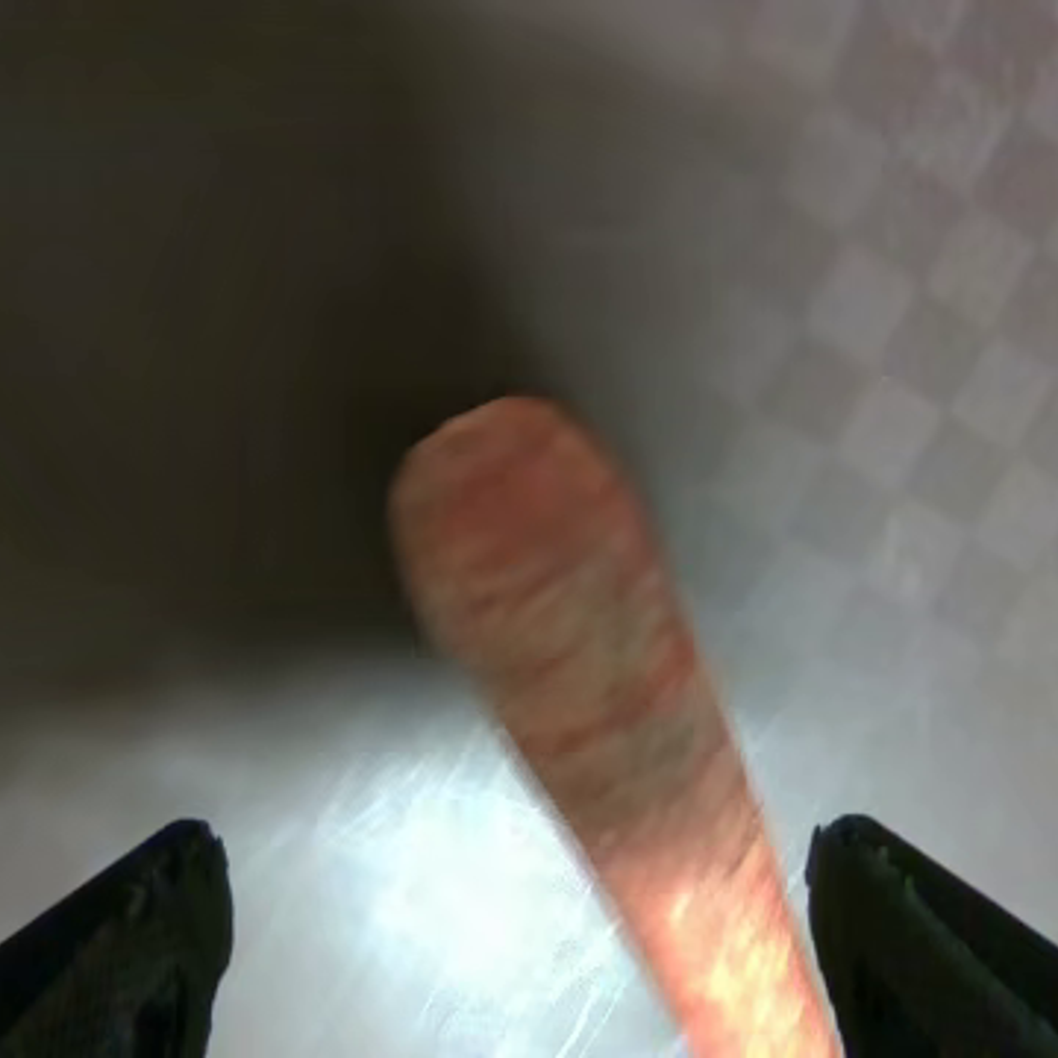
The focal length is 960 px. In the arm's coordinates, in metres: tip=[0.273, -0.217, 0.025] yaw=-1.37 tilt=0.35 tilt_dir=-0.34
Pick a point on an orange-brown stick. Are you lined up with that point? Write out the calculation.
Orange-brown stick: at (542, 592)
Where the gripper would land: (462, 752)
Error right in the picture ≈ 0.005 m
Error up in the picture ≈ 0.026 m
Picture right, in the arm's axes = (cos(yaw), sin(yaw)) = (cos(-1.37), sin(-1.37)) = (0.199, -0.980)
Picture up, in the arm's axes = (-sin(yaw), cos(yaw)) = (0.980, 0.199)
Move = error right × picture right + error up × picture up = 0.005 × (0.199, -0.980) + 0.026 × (0.980, 0.199) = (0.026, 0.000) m
Target = tip + move = (0.273, -0.217) + (0.026, 0.000) = (0.299, -0.217) m
Length of the move = √(0.026² + 0.000²) = 0.026 m
Lined up (within 0.02 m)? 0.026 ≥ 0.02, so no
